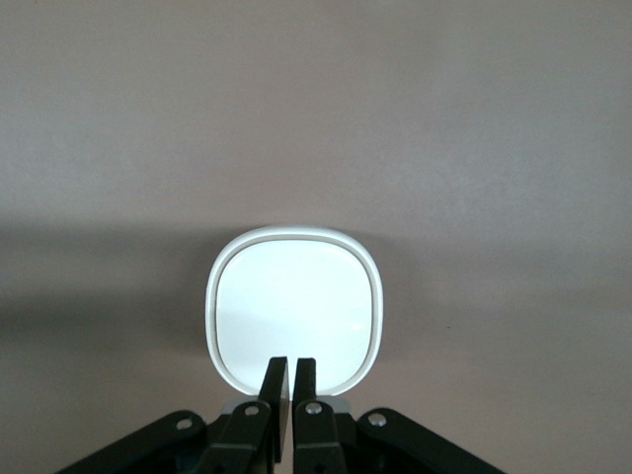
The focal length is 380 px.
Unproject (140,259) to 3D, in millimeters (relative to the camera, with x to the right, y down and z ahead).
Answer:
(-191, 23, 402)

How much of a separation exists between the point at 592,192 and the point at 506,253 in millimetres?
118

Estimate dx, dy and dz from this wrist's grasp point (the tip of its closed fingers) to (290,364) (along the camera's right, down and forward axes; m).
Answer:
(-0.012, 0.041, 0.126)

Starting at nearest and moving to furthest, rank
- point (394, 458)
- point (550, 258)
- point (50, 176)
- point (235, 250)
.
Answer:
point (394, 458) → point (235, 250) → point (50, 176) → point (550, 258)

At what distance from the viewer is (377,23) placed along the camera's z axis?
391mm

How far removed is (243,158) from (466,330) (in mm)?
311

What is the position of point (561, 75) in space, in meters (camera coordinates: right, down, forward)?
(0.260, -0.175, 0.407)

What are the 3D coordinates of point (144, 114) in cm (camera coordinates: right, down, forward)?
(-18.0, -12.7, 38.7)

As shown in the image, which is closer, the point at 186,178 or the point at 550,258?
the point at 186,178

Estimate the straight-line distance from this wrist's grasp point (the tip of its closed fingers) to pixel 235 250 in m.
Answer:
0.14

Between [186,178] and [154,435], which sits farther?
[186,178]

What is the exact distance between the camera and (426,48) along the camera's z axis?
0.40 meters

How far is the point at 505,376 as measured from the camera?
43.8cm

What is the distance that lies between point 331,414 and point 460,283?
0.35m

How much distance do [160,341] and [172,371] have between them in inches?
1.44

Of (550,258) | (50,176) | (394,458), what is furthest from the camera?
(550,258)

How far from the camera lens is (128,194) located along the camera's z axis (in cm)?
39.5

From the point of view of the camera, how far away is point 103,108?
1.261 ft

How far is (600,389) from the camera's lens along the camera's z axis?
44.7 centimetres

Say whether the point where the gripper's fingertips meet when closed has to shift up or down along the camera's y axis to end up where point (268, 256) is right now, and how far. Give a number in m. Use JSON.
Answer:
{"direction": "up", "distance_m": 0.040}

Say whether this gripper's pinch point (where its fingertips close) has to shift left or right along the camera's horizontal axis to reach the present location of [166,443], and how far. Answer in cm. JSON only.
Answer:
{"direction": "left", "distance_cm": 2.9}

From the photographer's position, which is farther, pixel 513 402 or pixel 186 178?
pixel 513 402

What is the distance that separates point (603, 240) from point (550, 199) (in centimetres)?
8.1

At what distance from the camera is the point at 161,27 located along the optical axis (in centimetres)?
37.9

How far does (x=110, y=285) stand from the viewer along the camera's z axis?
403 millimetres

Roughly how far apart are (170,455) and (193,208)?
33.1 centimetres

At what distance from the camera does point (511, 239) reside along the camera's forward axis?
0.42 meters
